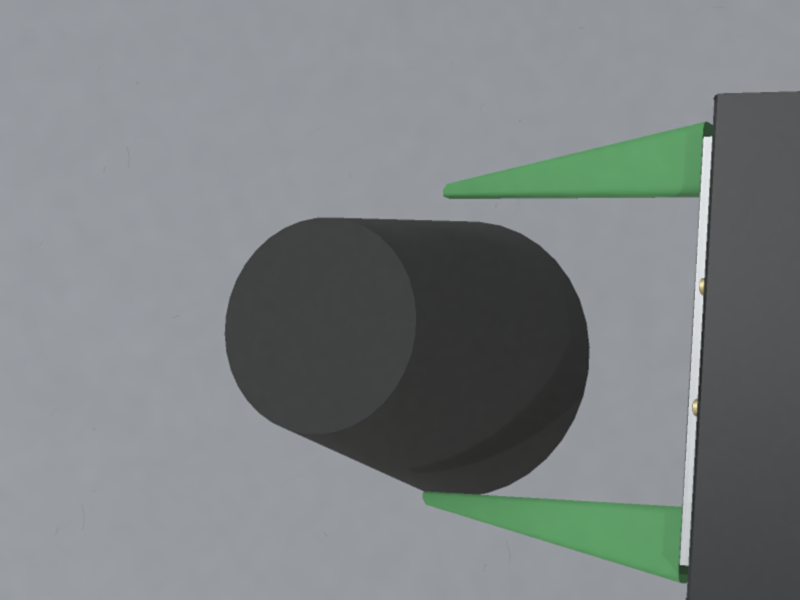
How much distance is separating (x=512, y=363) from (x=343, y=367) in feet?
0.20

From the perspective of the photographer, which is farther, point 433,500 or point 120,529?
point 120,529

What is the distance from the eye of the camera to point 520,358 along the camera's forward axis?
68.9 centimetres

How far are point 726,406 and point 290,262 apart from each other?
0.432ft

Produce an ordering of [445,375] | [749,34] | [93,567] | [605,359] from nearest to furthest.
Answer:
[445,375] → [93,567] → [605,359] → [749,34]

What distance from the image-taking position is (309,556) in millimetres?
1872

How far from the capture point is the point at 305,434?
65.7 centimetres

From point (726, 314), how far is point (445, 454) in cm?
10.2

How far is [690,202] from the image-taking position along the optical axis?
207.9cm

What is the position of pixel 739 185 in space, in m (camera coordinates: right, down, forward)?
(0.094, -0.032, 0.640)

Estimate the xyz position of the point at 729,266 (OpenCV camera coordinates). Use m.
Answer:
(0.091, -0.009, 0.639)

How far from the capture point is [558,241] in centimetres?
204.4

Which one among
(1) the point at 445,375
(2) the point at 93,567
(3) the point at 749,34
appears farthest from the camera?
(3) the point at 749,34

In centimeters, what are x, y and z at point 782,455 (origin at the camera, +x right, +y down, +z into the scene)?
(10.4, 4.2, 62.5)

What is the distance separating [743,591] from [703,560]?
1.4 centimetres

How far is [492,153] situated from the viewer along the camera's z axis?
2083mm

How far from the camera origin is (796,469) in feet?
2.04

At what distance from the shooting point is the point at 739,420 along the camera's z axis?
2.074 ft

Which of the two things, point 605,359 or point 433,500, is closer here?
point 433,500

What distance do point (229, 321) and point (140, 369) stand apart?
127.9cm

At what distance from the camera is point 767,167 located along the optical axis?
0.64m

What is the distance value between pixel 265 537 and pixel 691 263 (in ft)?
1.52
